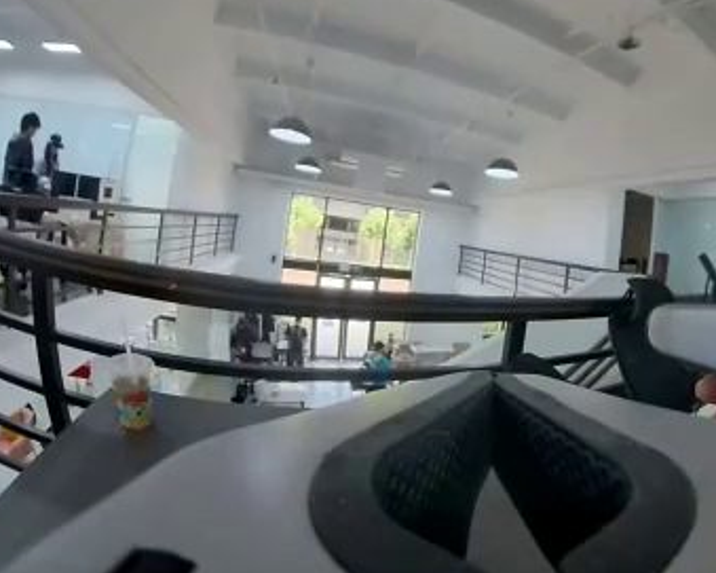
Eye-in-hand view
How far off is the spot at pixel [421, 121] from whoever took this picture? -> 5.38m.
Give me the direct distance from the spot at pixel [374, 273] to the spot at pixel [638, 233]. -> 5.42m.
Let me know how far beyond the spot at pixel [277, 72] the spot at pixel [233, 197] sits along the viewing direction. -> 2.33m.
